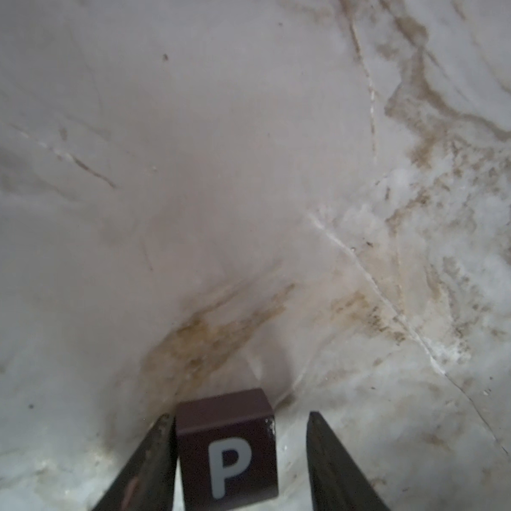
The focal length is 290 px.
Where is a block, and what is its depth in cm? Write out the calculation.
Location: (226, 426)
Opposite edges: (179, 457), (275, 444)
Size in pixels = √((275 − 179)² + (457 − 444)²) = 97 px
Real size ≈ 2.7 cm
Depth = focal length × real size / size in pixels = 290 × 2.7 / 97 = 8.1 cm
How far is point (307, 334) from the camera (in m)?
0.099
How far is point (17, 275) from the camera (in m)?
0.078
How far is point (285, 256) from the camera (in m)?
0.094
